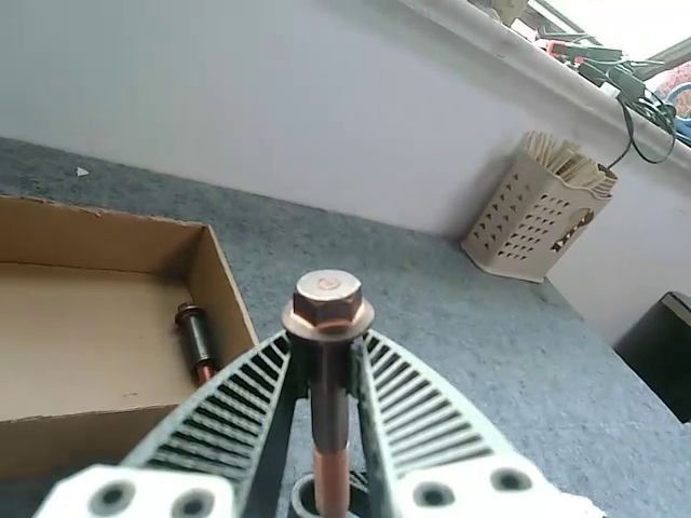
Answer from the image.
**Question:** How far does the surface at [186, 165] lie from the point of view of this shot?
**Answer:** Roughly 49.1 centimeters.

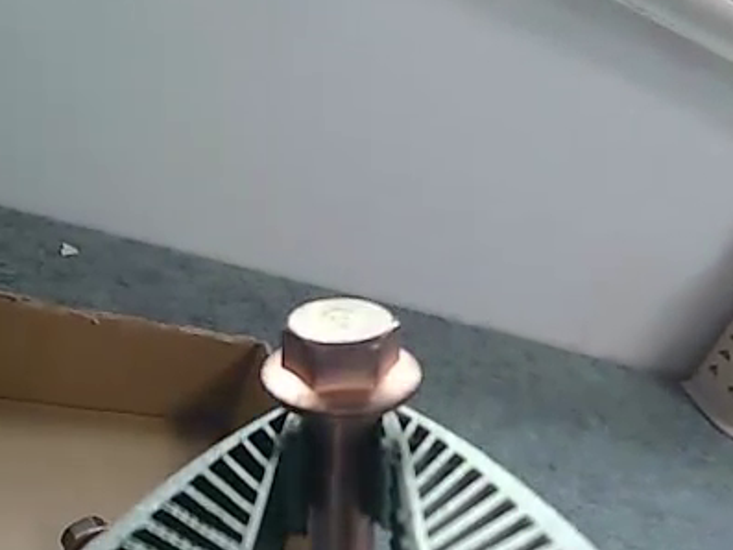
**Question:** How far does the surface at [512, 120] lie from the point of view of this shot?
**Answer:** Roughly 52.7 centimeters.

